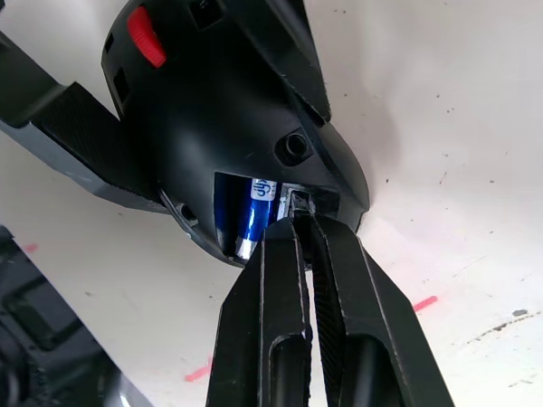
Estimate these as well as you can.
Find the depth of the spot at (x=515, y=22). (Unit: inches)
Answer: ~3.9 inches
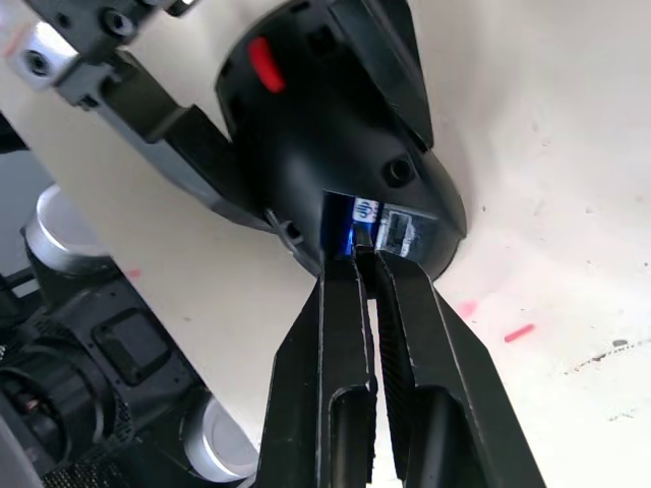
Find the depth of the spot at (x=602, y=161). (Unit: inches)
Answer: ~4.8 inches
